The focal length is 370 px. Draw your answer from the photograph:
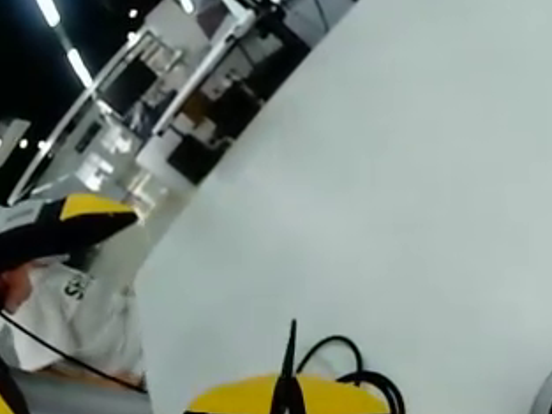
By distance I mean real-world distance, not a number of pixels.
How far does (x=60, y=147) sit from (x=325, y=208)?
16.875 feet

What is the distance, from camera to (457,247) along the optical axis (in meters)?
0.139

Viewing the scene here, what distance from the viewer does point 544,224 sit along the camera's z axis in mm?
111

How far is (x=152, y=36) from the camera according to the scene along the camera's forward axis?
167.07 inches

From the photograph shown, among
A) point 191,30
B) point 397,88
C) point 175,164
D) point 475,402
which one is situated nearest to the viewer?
point 475,402

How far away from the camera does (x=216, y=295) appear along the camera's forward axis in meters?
0.276

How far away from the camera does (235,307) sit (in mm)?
242

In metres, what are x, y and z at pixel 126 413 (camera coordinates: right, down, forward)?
(-0.118, 0.163, 0.244)

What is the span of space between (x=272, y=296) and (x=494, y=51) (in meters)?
0.211

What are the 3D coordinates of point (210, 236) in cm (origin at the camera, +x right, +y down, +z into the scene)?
(-6.4, 3.0, 36.3)

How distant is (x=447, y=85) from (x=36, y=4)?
12.425ft

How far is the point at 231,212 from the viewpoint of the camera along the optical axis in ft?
1.188

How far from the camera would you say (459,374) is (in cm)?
10.4

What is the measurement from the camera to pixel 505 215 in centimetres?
12.8

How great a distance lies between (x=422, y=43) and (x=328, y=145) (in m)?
0.127

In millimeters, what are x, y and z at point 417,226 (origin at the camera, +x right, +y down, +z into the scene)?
(65, 9, 165)

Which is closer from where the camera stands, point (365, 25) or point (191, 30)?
point (365, 25)

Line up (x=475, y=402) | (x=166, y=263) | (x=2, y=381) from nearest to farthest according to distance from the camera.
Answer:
1. (x=475, y=402)
2. (x=2, y=381)
3. (x=166, y=263)

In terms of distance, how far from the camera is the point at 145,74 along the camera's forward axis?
3277 mm

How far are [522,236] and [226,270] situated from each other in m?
0.219

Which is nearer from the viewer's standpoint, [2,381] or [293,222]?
[2,381]

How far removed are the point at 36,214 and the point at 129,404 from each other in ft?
0.542
